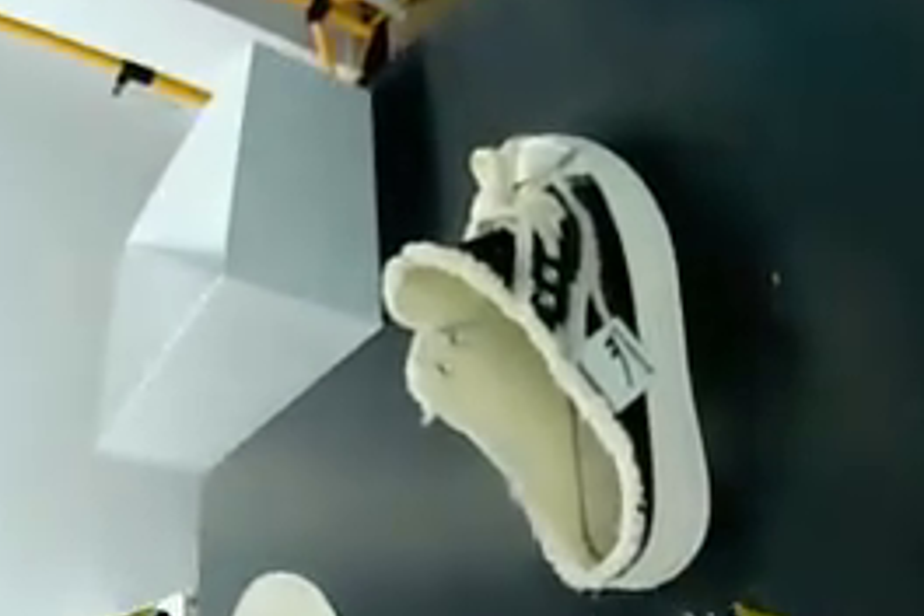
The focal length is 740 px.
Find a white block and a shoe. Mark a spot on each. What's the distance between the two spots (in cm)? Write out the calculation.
White block: at (250, 260), depth ~ 53.5 cm
Shoe: at (512, 390), depth ~ 36.0 cm
Offset across the image ~ 20.1 cm
Depth offset = 53.5 - 36.0 = 17.5 cm
Total distance = sqrt(offset across the image**2 + depth offset**2) = sqrt(20.1**2 + 17.5**2) = 26.7 cm
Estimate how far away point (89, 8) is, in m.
1.848
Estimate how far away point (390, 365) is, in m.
0.571
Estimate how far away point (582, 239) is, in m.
0.358
